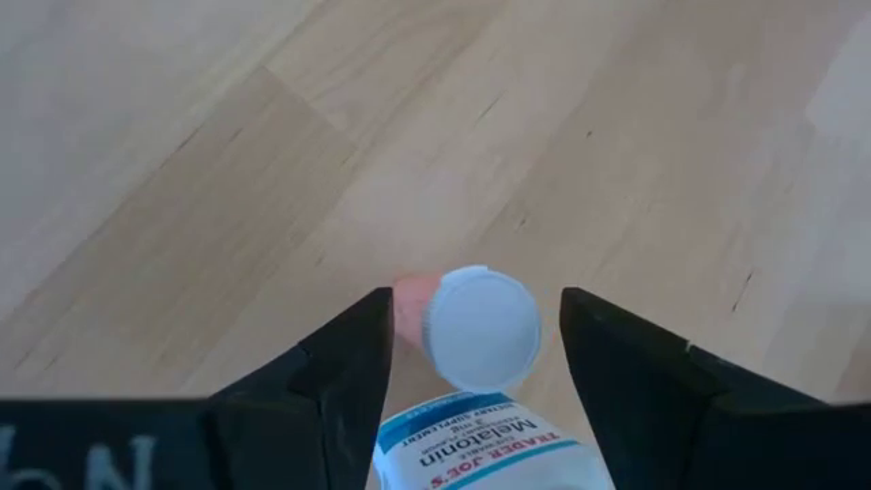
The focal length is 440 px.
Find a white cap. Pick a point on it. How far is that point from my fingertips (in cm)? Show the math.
Where the fingertips would meet: at (477, 318), depth ≈ 10.9 cm
White cap: at (482, 320), depth ≈ 9.4 cm
Ahead = object depth − fingertip depth = 9.4 − 10.9 = -1.5 cm
Right of the fingertips ≈ 0.0 cm
Down from the fingertips ≈ -0.2 cm
Straight-line distance = √(ahead² + right² + down²) = √((-1.5)² + 0.0² + (-0.2)²) = 1.5 cm
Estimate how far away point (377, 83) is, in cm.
15.4
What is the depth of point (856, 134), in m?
0.23
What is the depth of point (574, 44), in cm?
17.9
